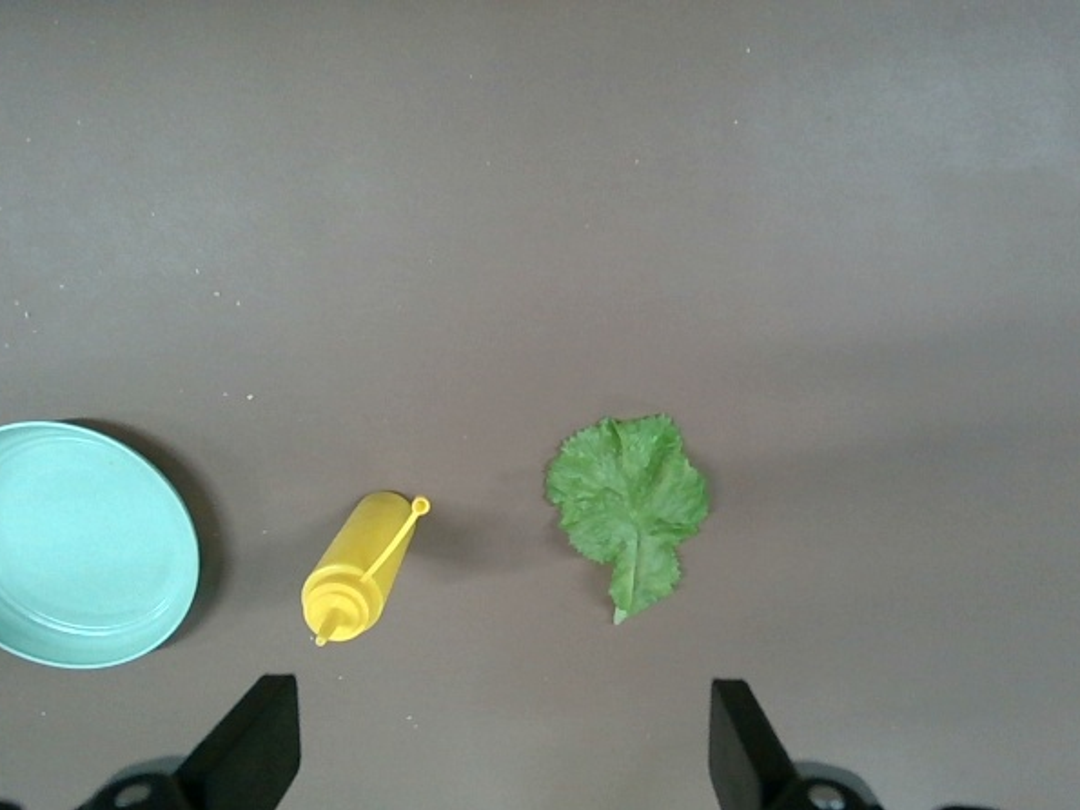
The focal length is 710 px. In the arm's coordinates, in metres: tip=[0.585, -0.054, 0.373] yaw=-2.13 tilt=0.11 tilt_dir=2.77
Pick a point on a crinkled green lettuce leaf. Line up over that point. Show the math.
Crinkled green lettuce leaf: pixel (628, 491)
Going straight down, the gripper lands at: (528, 409)
Error right in the image ≈ 0.075 m
Error up in the image ≈ -0.063 m
Image right, in the arm's axes = (cos(yaw), sin(yaw)) = (cos(-2.13), sin(-2.13)) = (-0.531, -0.848)
Image up, in the arm's axes = (-sin(yaw), cos(yaw)) = (0.848, -0.531)
Move = error right × image right + error up × image up = 0.075 × (-0.531, -0.848) + (-0.063) × (0.848, -0.531) = (-0.093, -0.030) m
New position = tip + move = (0.585, -0.054) + (-0.093, -0.030) = (0.492, -0.084) m
Distance to move = √((-0.093)² + (-0.030)²) = 0.098 m
Lined up before moving (within 0.02 m)? 0.098 ≥ 0.02, so no
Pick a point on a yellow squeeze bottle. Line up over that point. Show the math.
Yellow squeeze bottle: pixel (349, 582)
Going straight down, the gripper lands at: (528, 409)
Error right in the image ≈ -0.103 m
Error up in the image ≈ -0.073 m
Image right, in the arm's axes = (cos(yaw), sin(yaw)) = (cos(-2.13), sin(-2.13)) = (-0.531, -0.848)
Image up, in the arm's axes = (-sin(yaw), cos(yaw)) = (0.848, -0.531)
Move = error right × image right + error up × image up = -0.103 × (-0.531, -0.848) + (-0.073) × (0.848, -0.531) = (-0.007, 0.126) m
New position = tip + move = (0.585, -0.054) + (-0.007, 0.126) = (0.578, 0.072) m
Distance to move = √((-0.007)² + 0.126²) = 0.126 m
Lined up before moving (within 0.02 m)? 0.126 ≥ 0.02, so no
